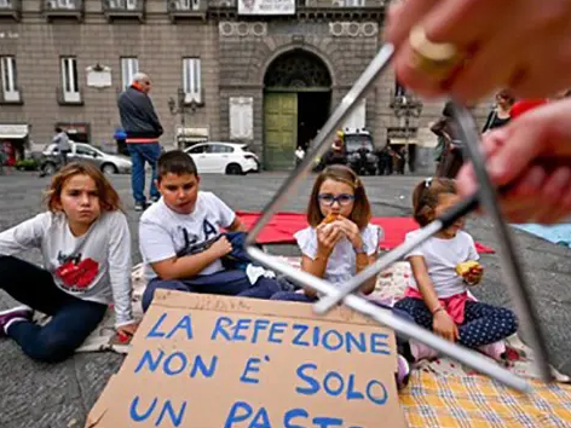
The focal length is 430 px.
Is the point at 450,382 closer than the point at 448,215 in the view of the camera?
No

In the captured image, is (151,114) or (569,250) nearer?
(569,250)

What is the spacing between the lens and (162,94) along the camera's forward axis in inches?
545

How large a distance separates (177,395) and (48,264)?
96 cm

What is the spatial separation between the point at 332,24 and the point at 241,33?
2.86 metres

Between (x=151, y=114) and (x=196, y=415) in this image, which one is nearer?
(x=196, y=415)

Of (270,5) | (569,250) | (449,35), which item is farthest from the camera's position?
(270,5)

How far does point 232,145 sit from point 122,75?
203 inches

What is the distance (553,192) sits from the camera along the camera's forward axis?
332 millimetres

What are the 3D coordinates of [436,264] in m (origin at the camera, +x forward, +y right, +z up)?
(1.51, 0.54, -0.18)

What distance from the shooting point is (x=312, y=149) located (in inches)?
16.3

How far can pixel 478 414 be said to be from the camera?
3.36 ft

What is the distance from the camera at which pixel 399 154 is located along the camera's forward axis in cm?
1336

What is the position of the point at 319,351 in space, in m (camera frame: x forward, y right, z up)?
(0.94, 0.08, -0.30)

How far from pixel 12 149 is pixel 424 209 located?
15.8 metres

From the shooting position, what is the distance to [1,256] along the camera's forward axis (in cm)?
147

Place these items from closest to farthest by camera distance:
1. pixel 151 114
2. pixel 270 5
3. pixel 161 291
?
pixel 161 291, pixel 151 114, pixel 270 5

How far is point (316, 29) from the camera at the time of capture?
44.2 ft

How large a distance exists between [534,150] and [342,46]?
46.5ft

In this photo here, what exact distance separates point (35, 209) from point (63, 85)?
38.2 ft

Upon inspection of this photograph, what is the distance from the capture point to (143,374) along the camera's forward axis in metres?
0.91

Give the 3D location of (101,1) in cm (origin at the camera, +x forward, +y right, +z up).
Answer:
(1381, -579, 668)

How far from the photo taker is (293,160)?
1428cm
